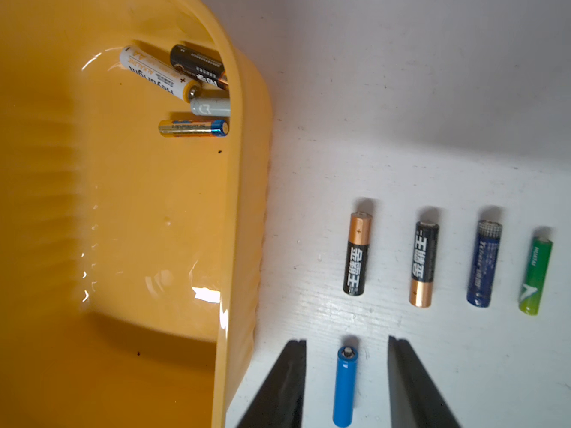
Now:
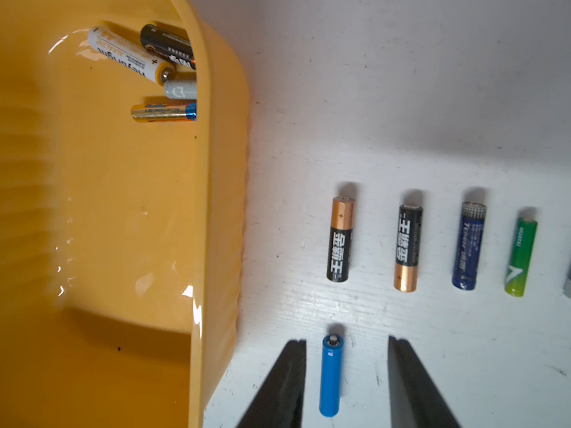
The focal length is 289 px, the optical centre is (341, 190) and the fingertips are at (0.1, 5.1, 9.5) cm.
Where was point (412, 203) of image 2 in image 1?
[428, 220]
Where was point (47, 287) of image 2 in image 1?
[72, 292]
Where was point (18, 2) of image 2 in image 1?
[57, 24]
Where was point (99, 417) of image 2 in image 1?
[121, 421]
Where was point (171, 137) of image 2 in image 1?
[196, 151]
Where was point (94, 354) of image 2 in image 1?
[114, 358]
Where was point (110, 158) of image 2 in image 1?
[137, 170]
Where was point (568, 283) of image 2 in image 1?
out of view
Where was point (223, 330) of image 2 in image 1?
[243, 339]
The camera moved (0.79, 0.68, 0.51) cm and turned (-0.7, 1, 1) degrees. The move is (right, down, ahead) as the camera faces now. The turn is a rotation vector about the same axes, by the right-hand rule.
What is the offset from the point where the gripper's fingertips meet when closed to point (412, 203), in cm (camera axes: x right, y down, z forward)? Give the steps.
In image 1: (428, 220)
Lens distortion: small, but non-square pixels can throw off triangulation
Depth by eye ~ 17.6 cm
Right of the camera = (x - centre x) * depth / focal length = (412 - 341) * 17.6 / 289 = 4.3 cm
Down from the camera = (y - centre y) * depth / focal length = (203 - 190) * 17.6 / 289 = 0.8 cm
Offset = (right, down, depth) - fingertips = (4.3, 0.8, 17.6) - (0.1, 5.1, 9.5) = (4.2, -4.3, 8.1) cm
If I closed now, would that point be between the fingertips? no
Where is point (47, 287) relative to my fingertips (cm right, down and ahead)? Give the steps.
In image 1: (72, 292)
Lens distortion: small
Without the rotation = (72, 292) rotated by (0.7, -1, -1) degrees = (65, 294)
Disparity in x = 65 - 47 = 18 px
Pixels from centre = 65 - 341 = -276 px
Depth = (focal length * move right - pixels from centre * move ahead) / disparity = (289 * 0.79 - (-276) * 0.51) / 18 = (228.31 - (-140.76)) / 18 = 369.07 / 18 = 20.5 cm
Right of the camera ~ -21.0 cm
Down from the camera ~ 6.4 cm
Offset = (right, down, depth) - fingertips = (-21.0, 6.4, 20.5) - (0.1, 5.1, 9.5) = (-21.1, 1.3, 11.0) cm
If I closed now, would that point be between the fingertips? no
